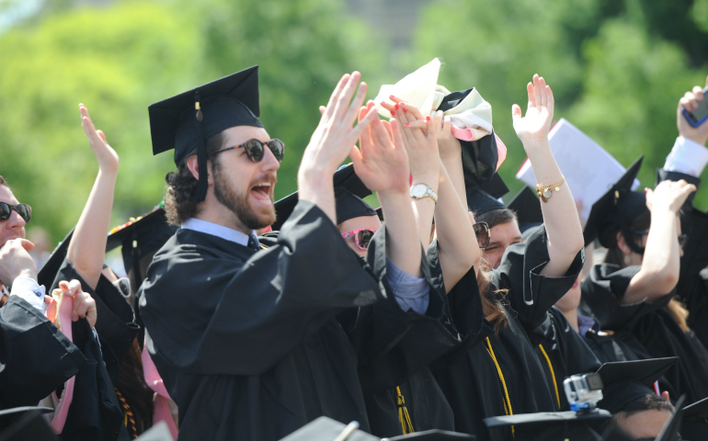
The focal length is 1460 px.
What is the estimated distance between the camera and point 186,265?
5082 mm

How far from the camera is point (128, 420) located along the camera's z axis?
7.56 metres

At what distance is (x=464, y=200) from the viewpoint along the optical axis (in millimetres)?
6336

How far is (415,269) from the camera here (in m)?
5.12

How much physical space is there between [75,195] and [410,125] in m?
38.0

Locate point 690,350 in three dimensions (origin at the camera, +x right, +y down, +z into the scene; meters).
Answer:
(2.17, 0.84, 9.39)

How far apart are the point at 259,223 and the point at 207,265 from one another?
584 mm

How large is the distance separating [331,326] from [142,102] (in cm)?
4358

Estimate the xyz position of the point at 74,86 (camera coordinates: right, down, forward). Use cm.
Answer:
(-1089, -522, 5691)

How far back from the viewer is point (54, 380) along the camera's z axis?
589 centimetres

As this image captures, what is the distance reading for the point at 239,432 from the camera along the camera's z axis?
5.00 meters

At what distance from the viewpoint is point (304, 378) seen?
5.13m

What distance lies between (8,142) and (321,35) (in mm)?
8801

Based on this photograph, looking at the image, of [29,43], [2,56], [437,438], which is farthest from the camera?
[29,43]

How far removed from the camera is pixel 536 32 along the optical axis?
3134 centimetres

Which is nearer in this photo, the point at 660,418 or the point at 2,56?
the point at 660,418

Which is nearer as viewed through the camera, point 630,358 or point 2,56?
point 630,358

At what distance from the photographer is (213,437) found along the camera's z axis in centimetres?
505

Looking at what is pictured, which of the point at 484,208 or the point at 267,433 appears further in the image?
the point at 484,208

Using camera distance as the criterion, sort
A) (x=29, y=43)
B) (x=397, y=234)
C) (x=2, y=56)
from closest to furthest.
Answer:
(x=397, y=234) < (x=2, y=56) < (x=29, y=43)

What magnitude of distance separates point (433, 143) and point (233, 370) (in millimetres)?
1291

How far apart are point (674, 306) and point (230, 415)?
5.25 m

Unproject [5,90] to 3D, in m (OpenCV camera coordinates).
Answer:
(-10.30, -3.85, 43.16)
